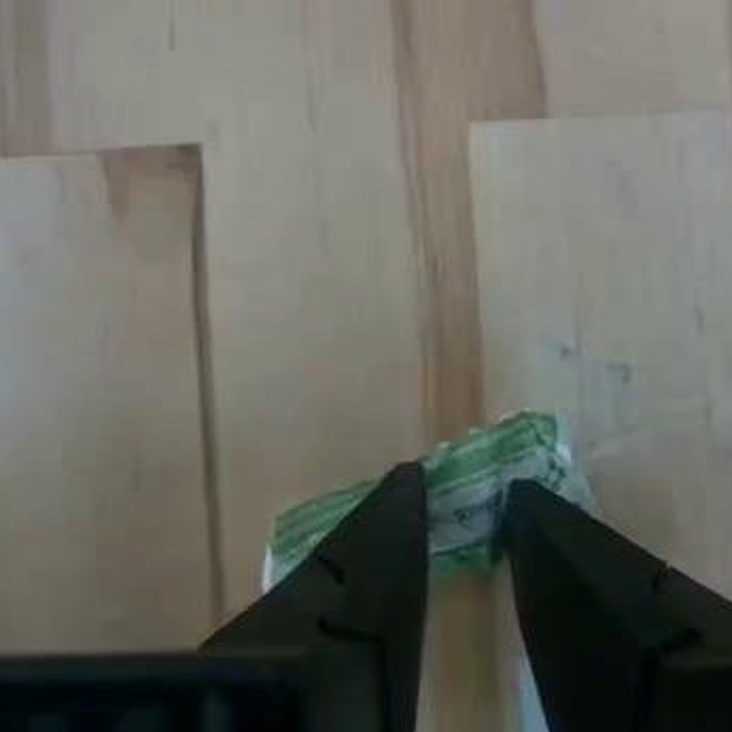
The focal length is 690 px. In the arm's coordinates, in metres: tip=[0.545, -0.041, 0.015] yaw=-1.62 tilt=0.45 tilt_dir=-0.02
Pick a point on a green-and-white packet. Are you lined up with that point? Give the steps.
Green-and-white packet: at (512, 452)
Where the gripper would land: (470, 505)
Offset right in the image ~ 0.006 m
Offset up in the image ~ 0.008 m
Image right, in the arm's axes = (cos(yaw), sin(yaw)) = (cos(-1.62), sin(-1.62)) = (-0.049, -0.999)
Image up, in the arm's axes = (-sin(yaw), cos(yaw)) = (0.999, -0.049)
Move = offset right * image right + offset up * image up = 0.006 * (-0.049, -0.999) + 0.008 * (0.999, -0.049) = (0.008, -0.006) m
Target = tip + move = (0.545, -0.041) + (0.008, -0.006) = (0.553, -0.047) m
Distance to move = sqrt(0.008**2 + (-0.006)**2) = 0.010 m
Lined up (within 0.02 m)? 0.010 < 0.02, so yes
